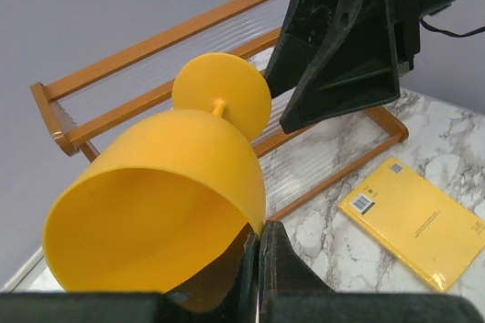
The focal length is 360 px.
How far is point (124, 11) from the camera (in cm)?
60.2
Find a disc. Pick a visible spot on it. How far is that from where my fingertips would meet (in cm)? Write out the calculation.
Where the fingertips would meet: at (262, 229), depth ≈ 14.9 cm
Disc: at (213, 79), depth ≈ 25.8 cm
Forward = object depth − fingertip depth = 25.8 − 14.9 = 10.9 cm
Right of the fingertips ≈ -4.1 cm
Down from the fingertips ≈ -9.4 cm
Total distance = √(forward² + right² + down²) = √(10.9² + (-4.1)² + (-9.4)²) = 15.0 cm
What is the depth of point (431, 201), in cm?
61.4
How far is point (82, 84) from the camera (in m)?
0.418
